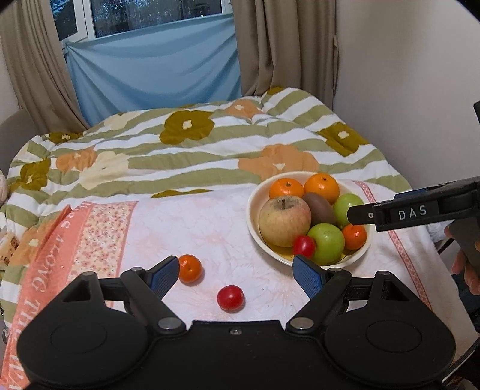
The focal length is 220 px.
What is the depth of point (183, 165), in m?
0.794
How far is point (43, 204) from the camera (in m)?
0.707
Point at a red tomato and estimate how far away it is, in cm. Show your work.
Location: (230, 298)
Opposite edges: (216, 297), (244, 297)
Size in pixels = 244 - 216 = 28 px
True size: about 3.3 cm
Depth = focal length * true size / size in pixels = 220 * 3.3 / 28 = 25.9 cm
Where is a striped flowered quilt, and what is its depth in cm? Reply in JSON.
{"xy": [199, 148], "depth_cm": 84.9}
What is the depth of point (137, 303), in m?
0.072
